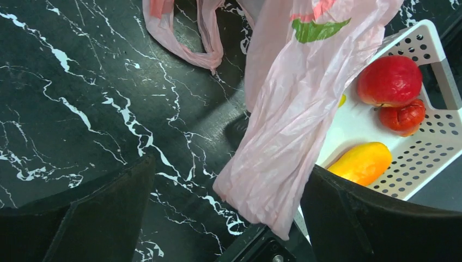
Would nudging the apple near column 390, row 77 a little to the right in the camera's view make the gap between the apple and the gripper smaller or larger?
larger
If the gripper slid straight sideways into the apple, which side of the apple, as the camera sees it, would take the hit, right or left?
left
